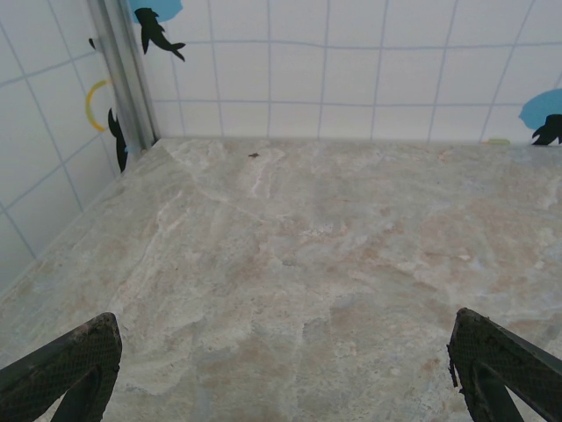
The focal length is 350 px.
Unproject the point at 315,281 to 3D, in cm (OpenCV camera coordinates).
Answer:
(2.7, 5.2, 26.1)

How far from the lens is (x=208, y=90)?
1.601 feet

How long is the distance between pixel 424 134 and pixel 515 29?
0.151 meters

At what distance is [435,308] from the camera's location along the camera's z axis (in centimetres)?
23.7

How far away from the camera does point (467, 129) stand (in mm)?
470

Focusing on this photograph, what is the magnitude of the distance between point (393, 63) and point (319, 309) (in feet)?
1.125

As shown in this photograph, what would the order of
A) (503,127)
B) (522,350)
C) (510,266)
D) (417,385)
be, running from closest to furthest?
(522,350) < (417,385) < (510,266) < (503,127)

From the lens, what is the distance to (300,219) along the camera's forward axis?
0.325m

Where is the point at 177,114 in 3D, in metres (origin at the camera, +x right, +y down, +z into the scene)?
(-0.153, -0.147, 0.515)

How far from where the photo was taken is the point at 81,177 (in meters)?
0.420

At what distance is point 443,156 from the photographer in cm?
41.0

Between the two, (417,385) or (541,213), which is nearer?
(417,385)

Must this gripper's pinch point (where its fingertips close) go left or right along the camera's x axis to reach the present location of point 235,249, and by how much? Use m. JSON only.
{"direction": "left", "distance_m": 0.039}

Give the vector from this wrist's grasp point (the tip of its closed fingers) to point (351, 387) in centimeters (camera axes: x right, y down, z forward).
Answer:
(4.0, 6.7, 10.0)

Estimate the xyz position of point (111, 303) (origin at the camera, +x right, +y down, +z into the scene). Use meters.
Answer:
(-0.124, 0.067, 0.253)

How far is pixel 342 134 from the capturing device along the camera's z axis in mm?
499

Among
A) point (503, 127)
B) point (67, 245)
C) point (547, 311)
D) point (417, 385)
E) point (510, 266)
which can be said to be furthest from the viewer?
point (503, 127)

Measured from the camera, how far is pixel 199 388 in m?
0.199

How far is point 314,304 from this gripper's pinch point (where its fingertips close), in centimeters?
15.4

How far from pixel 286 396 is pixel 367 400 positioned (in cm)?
4.5

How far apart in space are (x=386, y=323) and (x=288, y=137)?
34.5 centimetres

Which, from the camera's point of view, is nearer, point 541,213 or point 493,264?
point 493,264

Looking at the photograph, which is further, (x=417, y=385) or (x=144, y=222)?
(x=144, y=222)

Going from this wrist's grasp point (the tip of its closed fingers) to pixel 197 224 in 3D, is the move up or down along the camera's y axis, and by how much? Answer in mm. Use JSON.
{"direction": "up", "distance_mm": 22}

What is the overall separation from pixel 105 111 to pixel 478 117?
0.500 meters

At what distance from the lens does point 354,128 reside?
0.492m

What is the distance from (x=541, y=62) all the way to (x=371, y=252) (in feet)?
1.137
